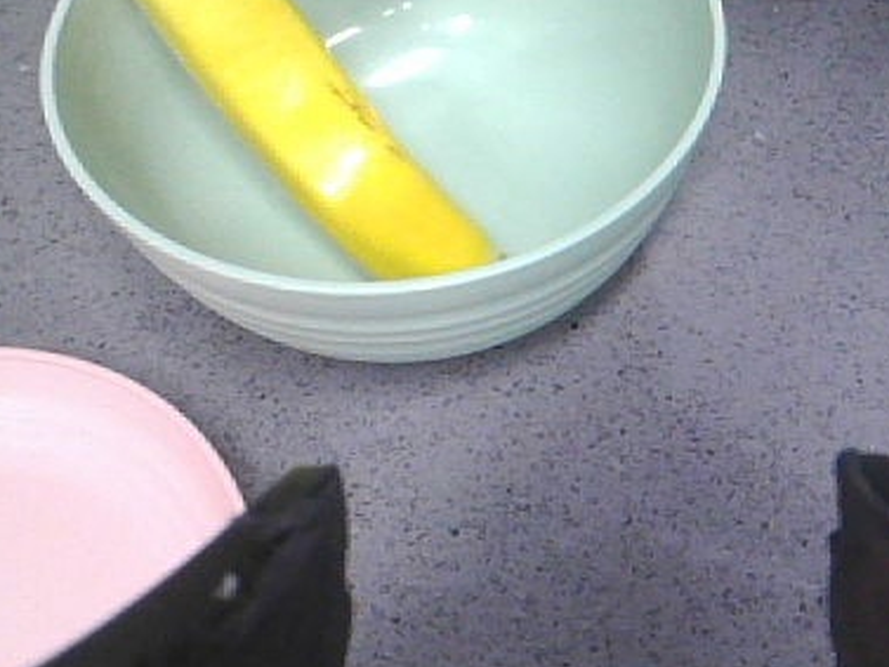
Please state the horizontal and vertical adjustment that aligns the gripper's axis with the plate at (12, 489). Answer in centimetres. Move 16.4 cm left and 11.0 cm down.
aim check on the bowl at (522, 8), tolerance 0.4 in No.
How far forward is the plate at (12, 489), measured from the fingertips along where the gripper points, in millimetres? That'd be 205 mm.
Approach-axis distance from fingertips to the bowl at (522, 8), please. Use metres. 0.337 m forward.
